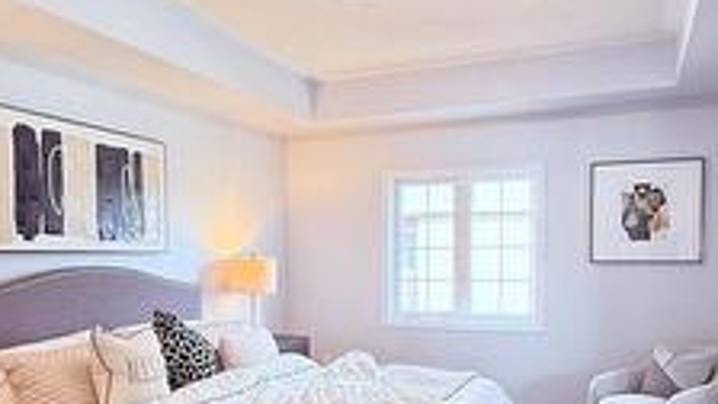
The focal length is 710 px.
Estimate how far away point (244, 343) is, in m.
4.45
